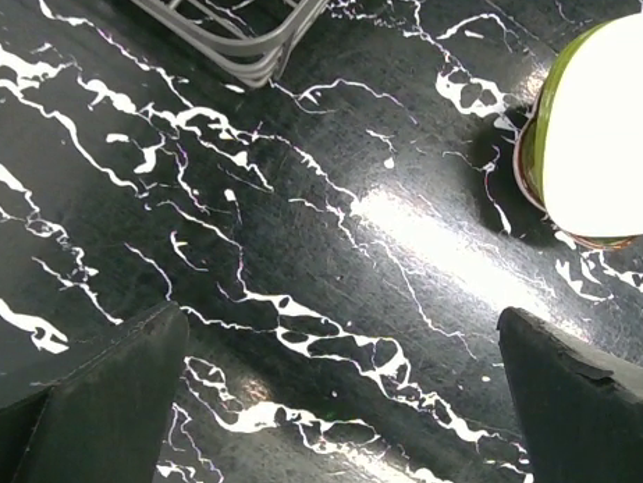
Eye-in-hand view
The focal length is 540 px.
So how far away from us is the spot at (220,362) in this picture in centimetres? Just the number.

29.6

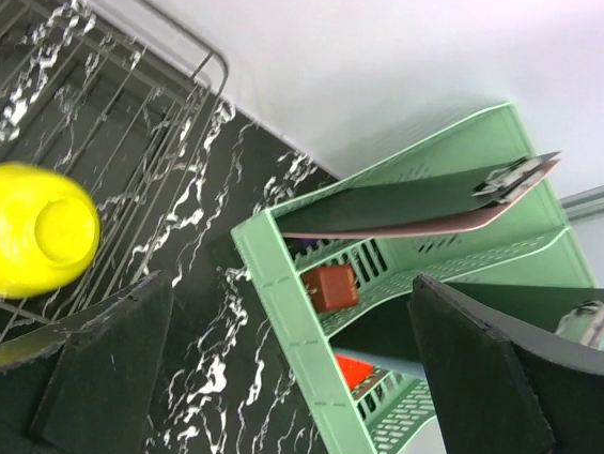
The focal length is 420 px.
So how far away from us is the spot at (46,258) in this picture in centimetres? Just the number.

31.8

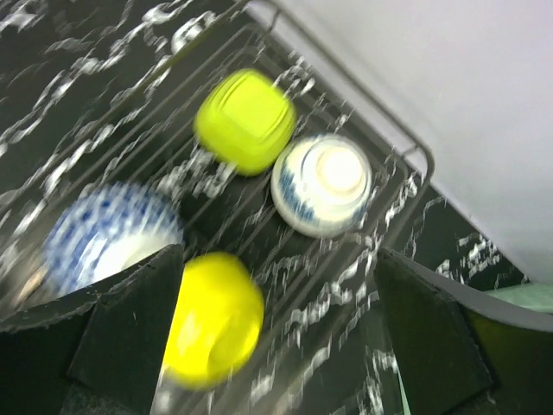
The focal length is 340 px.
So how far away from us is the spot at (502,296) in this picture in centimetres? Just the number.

42.9

